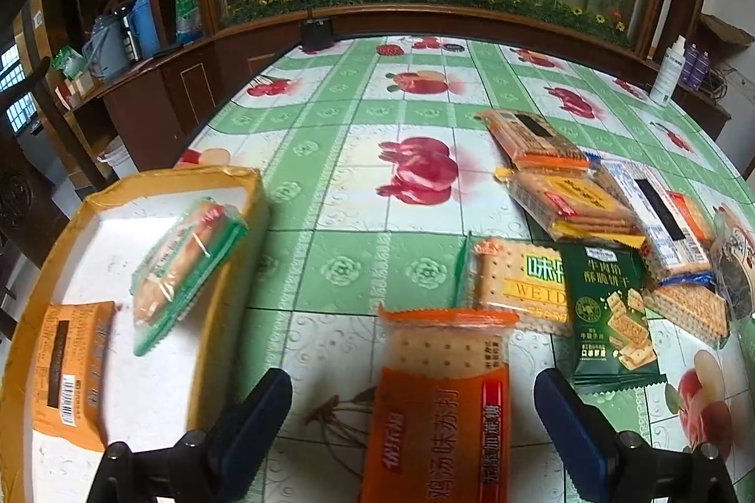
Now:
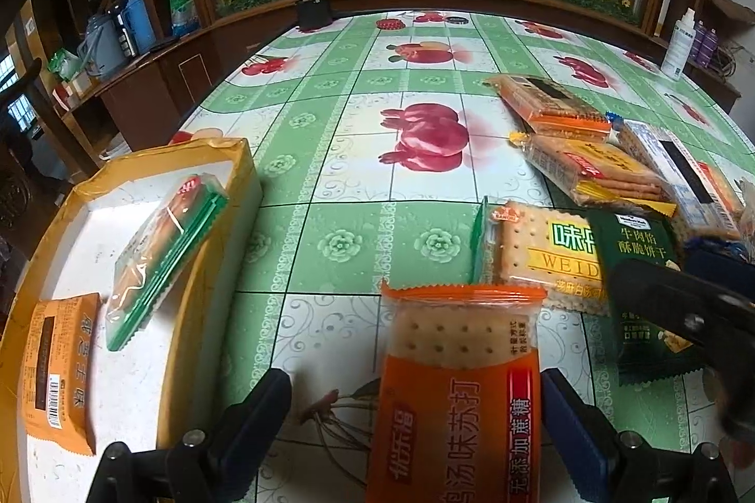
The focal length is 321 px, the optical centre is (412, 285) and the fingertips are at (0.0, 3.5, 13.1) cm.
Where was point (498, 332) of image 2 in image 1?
[475, 350]
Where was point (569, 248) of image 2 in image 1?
[541, 278]
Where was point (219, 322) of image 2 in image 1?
[233, 335]
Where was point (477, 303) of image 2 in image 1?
[458, 324]
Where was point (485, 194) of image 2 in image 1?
[470, 228]
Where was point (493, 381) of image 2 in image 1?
[470, 390]
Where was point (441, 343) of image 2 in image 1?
[427, 358]
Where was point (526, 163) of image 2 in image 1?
[509, 198]
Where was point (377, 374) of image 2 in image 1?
[373, 383]
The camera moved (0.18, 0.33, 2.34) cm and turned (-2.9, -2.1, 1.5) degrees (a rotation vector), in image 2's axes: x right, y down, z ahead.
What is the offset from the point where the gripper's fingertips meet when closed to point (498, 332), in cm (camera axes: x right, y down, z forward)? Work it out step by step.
Match in image 1: (475, 350)
Lens distortion: small
With the camera's turn undone = (475, 350) rotated by (2.9, 2.1, -1.5) degrees = (488, 332)
Disparity in x = 488 − 498 = -10 px
Pixels from centre = 488 − 412 = 76 px
Depth = (focal length × move right − pixels from centre × move ahead) / disparity = (321 × 0.18 − 76 × 2.34) / (-10) = (57.78 − 177.84) / (-10) = -120.06 / (-10) = 12.0 cm
Right of the camera = (x − centre x) × depth / focal length = (498 − 412) × 12.0 / 321 = 3.2 cm
Down from the camera = (y − centre y) × depth / focal length = (332 − 285) × 12.0 / 321 = 1.8 cm
From the fingertips = (right, down, depth) − fingertips = (3.2, 1.8, 12.0) − (0.0, 3.5, 13.1) = (3.2, -1.7, -1.1) cm
Between the fingers? no
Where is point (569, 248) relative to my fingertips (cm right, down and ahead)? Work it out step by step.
Match in image 1: (541, 278)
Lens distortion: too large to triangulate
Depth ≈ 13.1 cm
Right of the camera ≈ 7.1 cm
Down from the camera ≈ -1.7 cm
From the fingertips = (right, down, depth) − fingertips = (7.1, -1.7, 13.1) − (0.0, 3.5, 13.1) = (7.1, -5.2, 0.0) cm
Between the fingers? no
